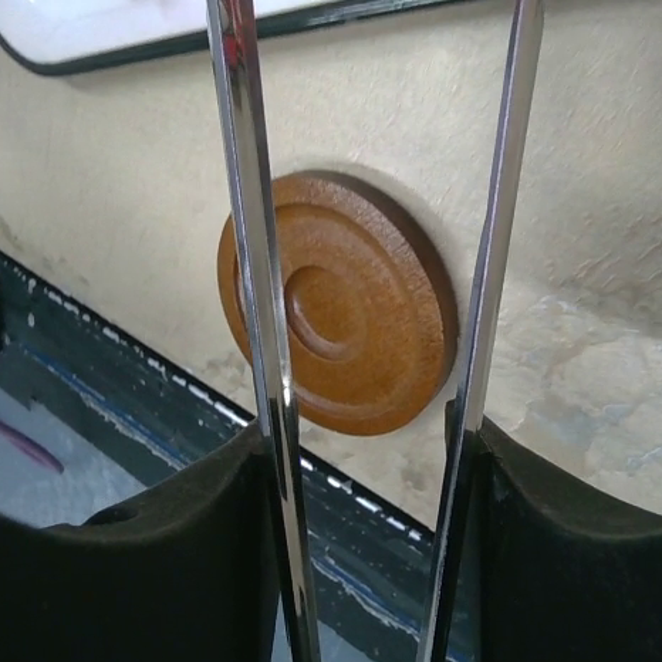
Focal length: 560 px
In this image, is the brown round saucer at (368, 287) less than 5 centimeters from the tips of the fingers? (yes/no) No
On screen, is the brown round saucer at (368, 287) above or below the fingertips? Above
